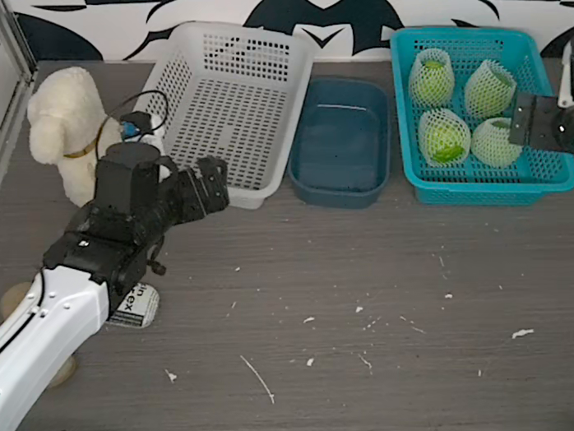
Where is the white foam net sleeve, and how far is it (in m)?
(431, 76), 1.095 m
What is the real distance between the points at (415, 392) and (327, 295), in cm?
18.0
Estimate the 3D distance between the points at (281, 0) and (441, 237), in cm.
51.1
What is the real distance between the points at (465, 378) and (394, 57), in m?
0.54
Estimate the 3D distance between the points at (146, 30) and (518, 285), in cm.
80.6
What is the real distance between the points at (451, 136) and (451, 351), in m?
0.33
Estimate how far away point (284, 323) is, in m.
0.91
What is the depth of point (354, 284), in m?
0.94
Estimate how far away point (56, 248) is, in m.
0.60
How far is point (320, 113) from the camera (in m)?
1.15
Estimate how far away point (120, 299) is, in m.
0.61
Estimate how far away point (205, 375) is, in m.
0.86
